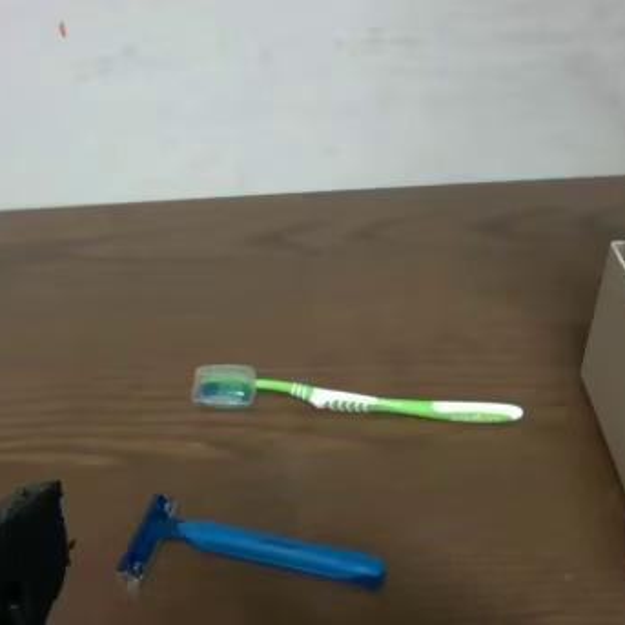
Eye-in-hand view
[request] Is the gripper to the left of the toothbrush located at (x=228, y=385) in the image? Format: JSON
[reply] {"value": false}
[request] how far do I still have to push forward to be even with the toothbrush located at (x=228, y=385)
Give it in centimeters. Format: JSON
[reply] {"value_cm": 21.6}
